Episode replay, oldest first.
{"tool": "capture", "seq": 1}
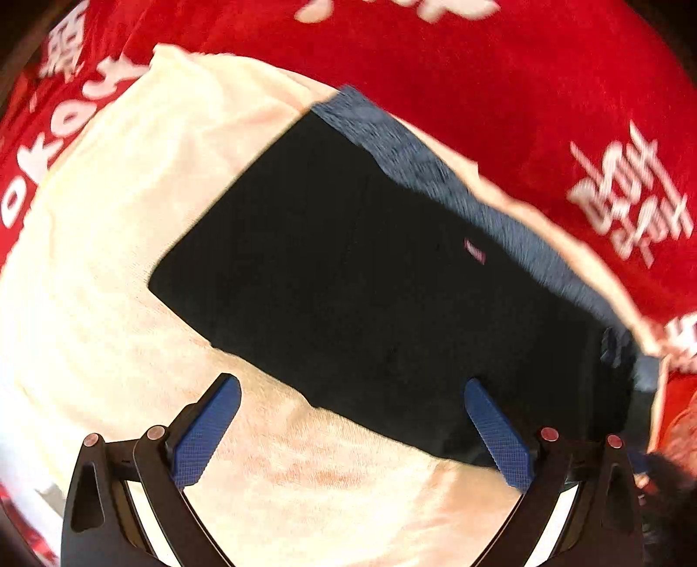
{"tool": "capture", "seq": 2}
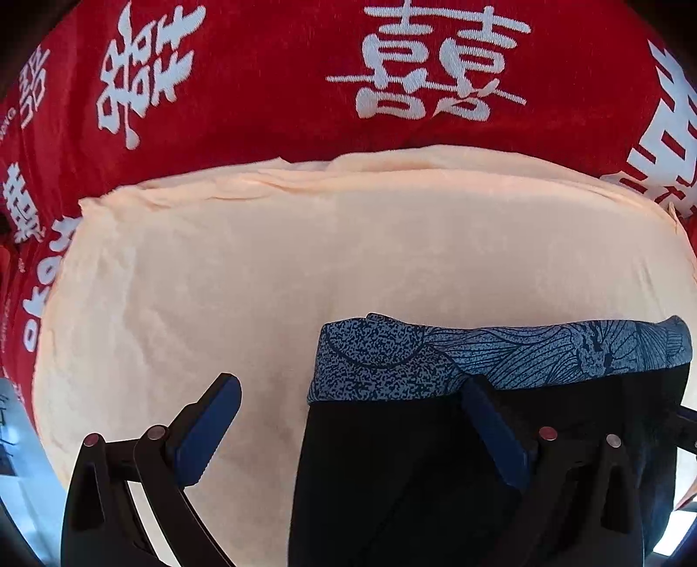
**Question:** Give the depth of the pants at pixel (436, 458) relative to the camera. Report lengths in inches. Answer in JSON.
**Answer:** {"result_in": 3.2}

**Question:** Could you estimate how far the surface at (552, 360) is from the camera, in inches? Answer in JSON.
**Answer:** {"result_in": 3.4}

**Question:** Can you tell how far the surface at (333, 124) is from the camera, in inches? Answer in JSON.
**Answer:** {"result_in": 8.8}

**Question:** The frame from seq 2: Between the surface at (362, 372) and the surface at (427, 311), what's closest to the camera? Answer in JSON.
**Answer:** {"result": "surface at (362, 372)"}

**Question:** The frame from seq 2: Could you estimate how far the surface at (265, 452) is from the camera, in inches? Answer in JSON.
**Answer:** {"result_in": 5.9}

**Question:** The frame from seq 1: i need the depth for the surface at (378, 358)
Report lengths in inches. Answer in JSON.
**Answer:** {"result_in": 6.2}

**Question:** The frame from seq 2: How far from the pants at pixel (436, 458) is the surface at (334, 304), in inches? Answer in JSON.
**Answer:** {"result_in": 5.0}

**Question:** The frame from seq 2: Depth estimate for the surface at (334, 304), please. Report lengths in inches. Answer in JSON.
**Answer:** {"result_in": 7.4}

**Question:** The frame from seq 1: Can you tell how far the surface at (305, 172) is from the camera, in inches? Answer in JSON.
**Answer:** {"result_in": 6.5}

